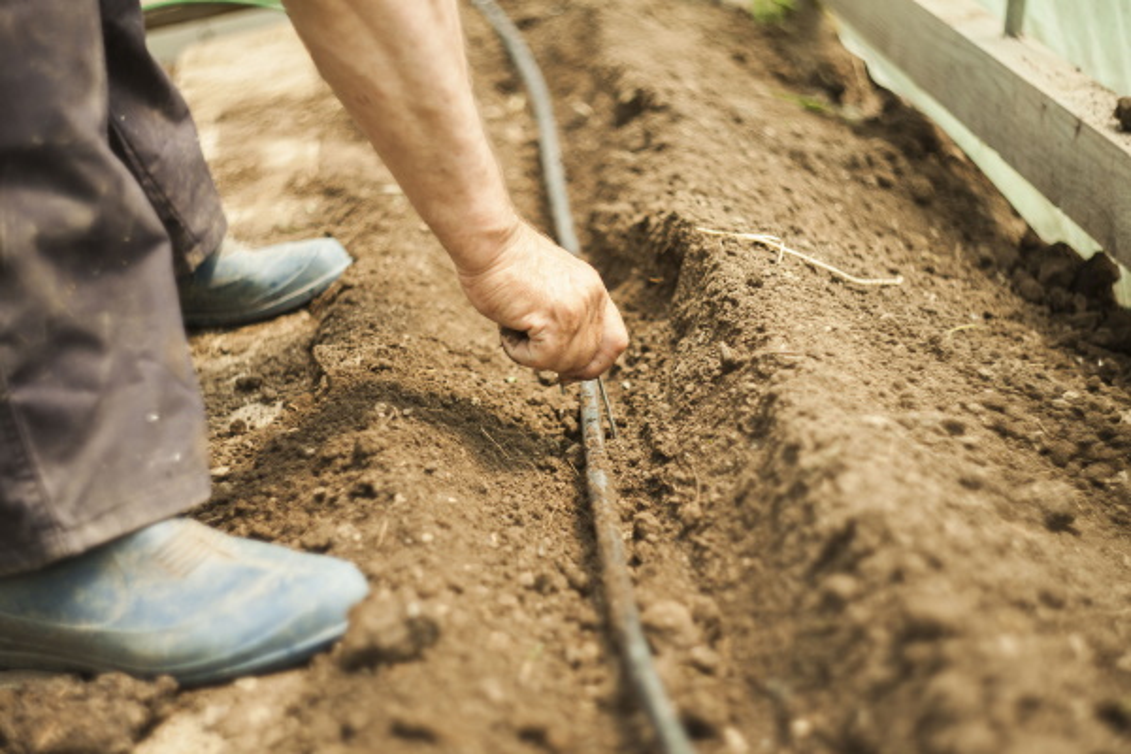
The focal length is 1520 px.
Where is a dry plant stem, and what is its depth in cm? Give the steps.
Pixel: (803, 257)
Endpoints: (696, 229), (901, 283)
Size in pixels = sqrt((901 - 696)**2 + (283 - 229)**2) = 212 px
Physical size ~ 17.3 cm
Depth = focal length * physical size / size in pixels = 1520 * 17.3 / 212 = 124.0 cm
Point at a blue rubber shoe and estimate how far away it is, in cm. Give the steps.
Pixel: (259, 281)
Endpoints: (181, 304), (349, 257)
Size in pixels = sqrt((349 - 181)**2 + (304 - 257)**2) = 174 px
Physical size ~ 15.1 cm
Depth = focal length * physical size / size in pixels = 1520 * 15.1 / 174 = 131.9 cm
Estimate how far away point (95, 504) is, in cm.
94.5
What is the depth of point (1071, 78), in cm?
124.5
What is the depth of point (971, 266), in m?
1.314
